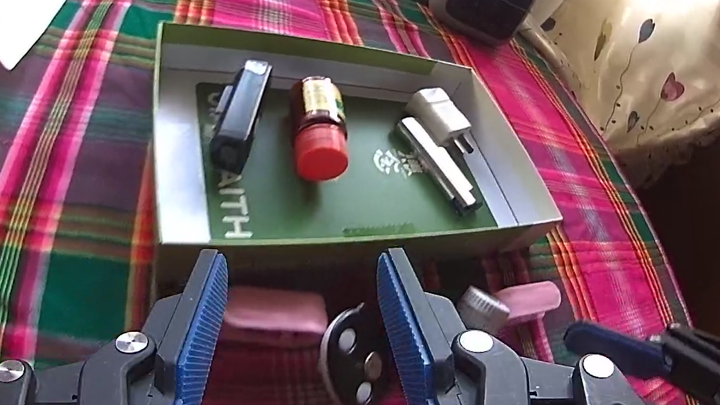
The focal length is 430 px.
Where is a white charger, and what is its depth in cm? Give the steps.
Pixel: (438, 110)
Edges: (417, 92), (461, 137)
Span in the image = √((461 − 417)² + (137 − 92)²) = 63 px
True span ≈ 4.5 cm
Depth = focal length × true span / span in the image = 430 × 4.5 / 63 = 30.7 cm
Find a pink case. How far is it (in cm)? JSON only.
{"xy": [275, 310], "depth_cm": 15.8}
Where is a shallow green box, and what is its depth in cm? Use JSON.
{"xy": [520, 227], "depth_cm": 21.8}
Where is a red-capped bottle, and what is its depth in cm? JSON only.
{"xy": [317, 127], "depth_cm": 22.3}
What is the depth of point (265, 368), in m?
0.162
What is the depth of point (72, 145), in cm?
20.1
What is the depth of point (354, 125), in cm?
28.0
